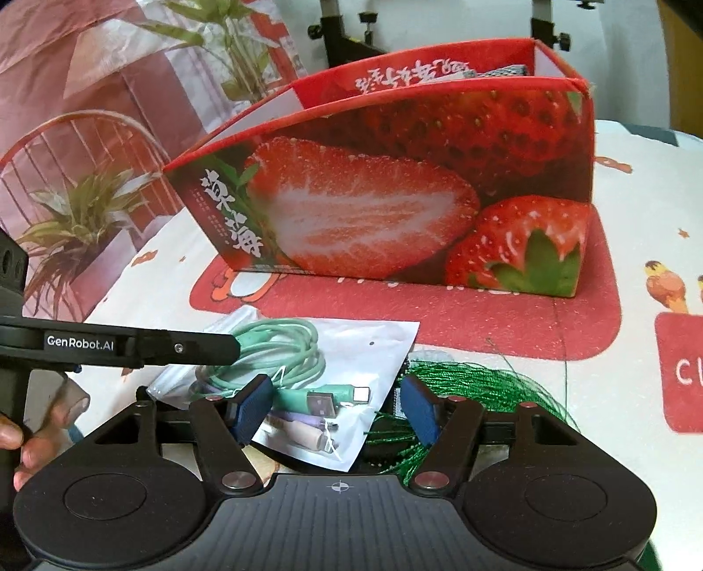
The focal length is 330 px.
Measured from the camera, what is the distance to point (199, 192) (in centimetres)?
23.8

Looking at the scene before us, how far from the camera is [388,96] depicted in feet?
0.404

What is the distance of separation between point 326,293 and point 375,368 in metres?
0.098

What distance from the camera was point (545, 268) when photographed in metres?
0.154

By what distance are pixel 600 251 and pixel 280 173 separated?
0.222 metres

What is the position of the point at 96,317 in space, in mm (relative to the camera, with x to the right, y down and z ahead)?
(-367, 16, 403)

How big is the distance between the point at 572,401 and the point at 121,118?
670 millimetres

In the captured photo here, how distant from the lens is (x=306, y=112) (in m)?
0.147

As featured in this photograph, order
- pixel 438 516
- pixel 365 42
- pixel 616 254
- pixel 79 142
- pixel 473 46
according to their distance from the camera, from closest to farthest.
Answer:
1. pixel 438 516
2. pixel 616 254
3. pixel 473 46
4. pixel 79 142
5. pixel 365 42

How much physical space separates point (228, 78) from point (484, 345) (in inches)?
28.59

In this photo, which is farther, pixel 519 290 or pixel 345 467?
pixel 519 290

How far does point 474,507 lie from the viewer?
46 millimetres

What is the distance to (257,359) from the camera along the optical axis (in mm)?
178

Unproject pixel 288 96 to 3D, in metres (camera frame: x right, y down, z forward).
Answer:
(-0.061, -0.262, 0.345)

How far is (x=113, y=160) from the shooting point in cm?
41.5

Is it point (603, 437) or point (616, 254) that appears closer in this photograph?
point (603, 437)

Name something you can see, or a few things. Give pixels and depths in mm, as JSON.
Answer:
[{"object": "red strawberry box", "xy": [395, 211], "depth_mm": 175}]

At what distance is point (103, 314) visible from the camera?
400mm
